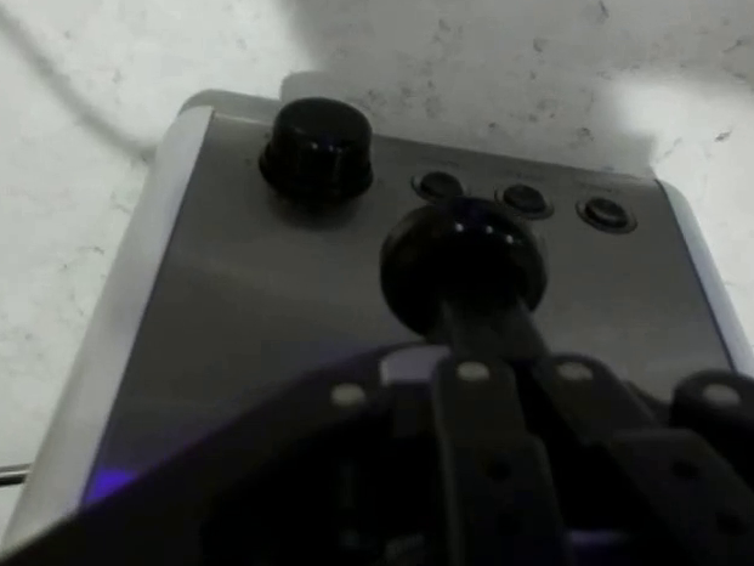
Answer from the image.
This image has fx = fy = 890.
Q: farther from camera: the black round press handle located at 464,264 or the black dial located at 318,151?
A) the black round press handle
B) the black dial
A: B)
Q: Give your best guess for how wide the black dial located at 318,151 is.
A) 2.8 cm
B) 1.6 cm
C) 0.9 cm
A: A)
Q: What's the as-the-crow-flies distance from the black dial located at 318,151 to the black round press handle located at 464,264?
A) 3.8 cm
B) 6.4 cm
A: B)
